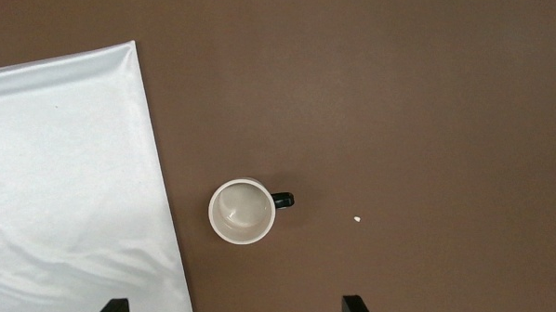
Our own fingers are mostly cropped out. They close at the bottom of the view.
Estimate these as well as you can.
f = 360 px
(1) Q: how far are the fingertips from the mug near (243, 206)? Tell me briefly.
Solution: approx 0.430m
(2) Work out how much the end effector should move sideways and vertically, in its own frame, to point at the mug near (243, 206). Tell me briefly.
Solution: The gripper should go 0.014m left and 0.048m down.
